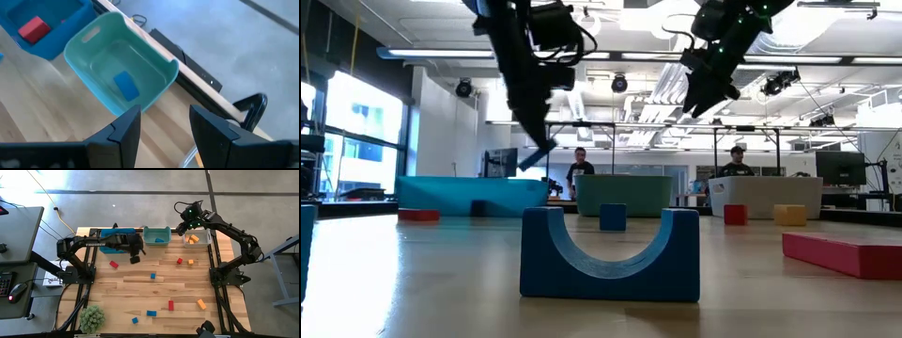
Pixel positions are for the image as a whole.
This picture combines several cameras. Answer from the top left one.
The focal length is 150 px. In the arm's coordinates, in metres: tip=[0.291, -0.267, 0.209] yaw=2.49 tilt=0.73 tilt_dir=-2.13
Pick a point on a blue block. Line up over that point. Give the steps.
Blue block: pixel (126, 85)
Spot straight below the gripper: (165, 131)
Offset right in the image ≈ -0.084 m
Offset up in the image ≈ 0.096 m
Image right, in the arm's axes = (cos(yaw), sin(yaw)) = (cos(2.49), sin(2.49)) = (-0.795, 0.606)
Image up, in the arm's axes = (-sin(yaw), cos(yaw)) = (-0.606, -0.795)
Move = offset right · image right + offset up · image up = -0.084 · (-0.795, 0.606) + 0.096 · (-0.606, -0.795) = (0.009, -0.127) m
Goal = tip + move = (0.291, -0.267) + (0.009, -0.127) = (0.300, -0.394) m
Distance to move = √(0.009² + (-0.127)²) = 0.127 m
Already lined up (within 0.02 m)? 0.127 ≥ 0.02, so no
